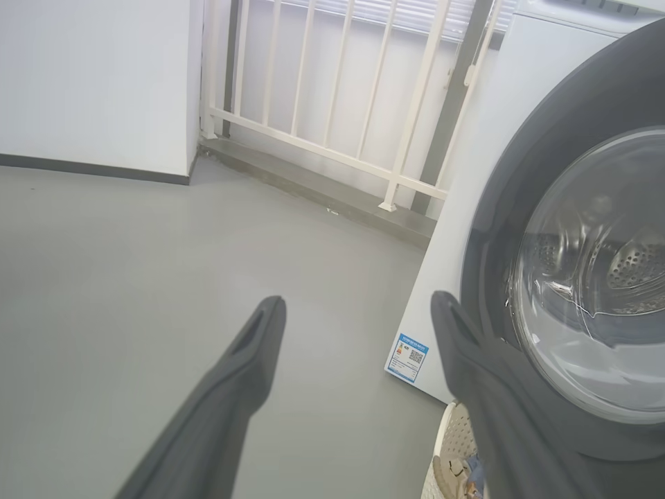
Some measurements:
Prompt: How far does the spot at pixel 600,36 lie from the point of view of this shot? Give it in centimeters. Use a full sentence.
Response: The z-distance from the camera to the spot at pixel 600,36 is 41.7 centimeters.

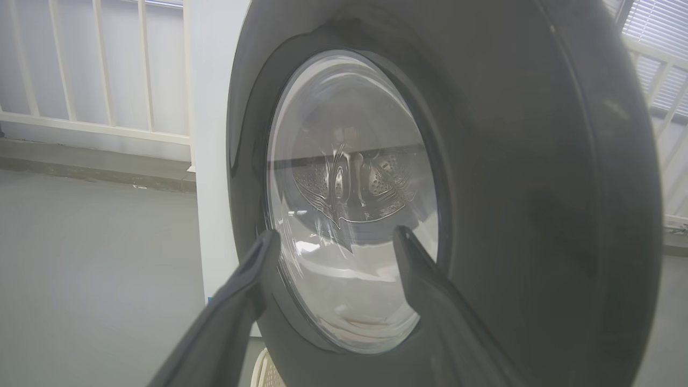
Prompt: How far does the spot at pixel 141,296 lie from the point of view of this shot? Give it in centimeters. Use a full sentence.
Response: The z-distance from the camera to the spot at pixel 141,296 is 70.0 centimeters.

